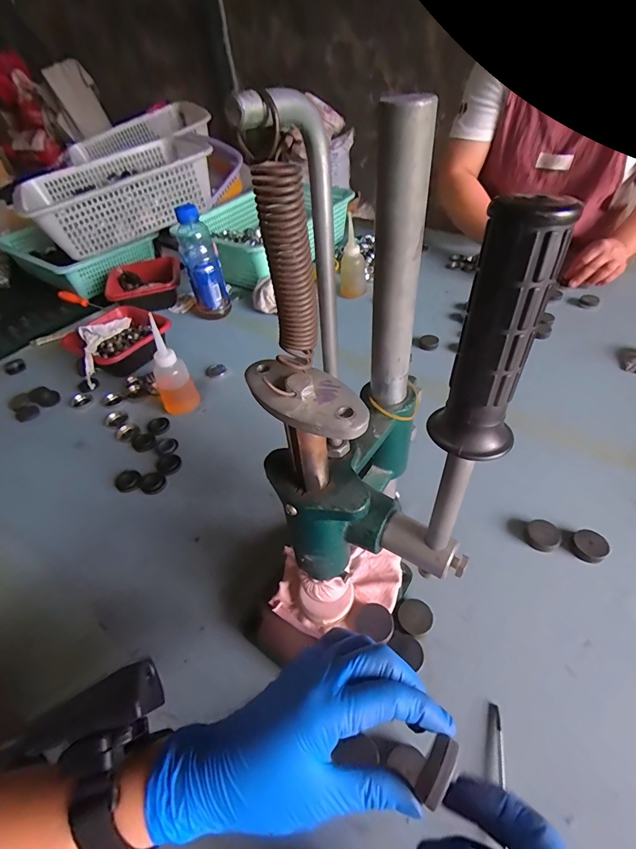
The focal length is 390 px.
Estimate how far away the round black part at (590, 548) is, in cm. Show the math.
Endpoints: (571, 546), (609, 546)
Real size: about 4.1 cm
Size in pixels = 609 - 571 = 38 px
Distance = focal length * real size / size in pixels = 390 * 4.1 / 38 = 42.1 cm
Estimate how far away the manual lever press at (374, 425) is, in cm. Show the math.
Endpoints: (385, 98), (418, 667)
Real size: about 39.9 cm
Size in pixels = sqrt((418 - 385)^2 + (667 - 98)^2) = 570 px
Distance = focal length * real size / size in pixels = 390 * 39.9 / 570 = 27.3 cm
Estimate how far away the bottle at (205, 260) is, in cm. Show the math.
Endpoints: (183, 204), (220, 317)
Real size: about 22.7 cm
Size in pixels = sqrt((220 - 183)^2 + (317 - 204)^2) = 119 px
Distance = focal length * real size / size in pixels = 390 * 22.7 / 119 = 74.4 cm
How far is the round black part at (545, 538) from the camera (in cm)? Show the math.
Endpoints: (525, 535), (562, 535)
Real size: about 4.1 cm
Size in pixels = 562 - 525 = 37 px
Distance = focal length * real size / size in pixels = 390 * 4.1 / 37 = 43.2 cm
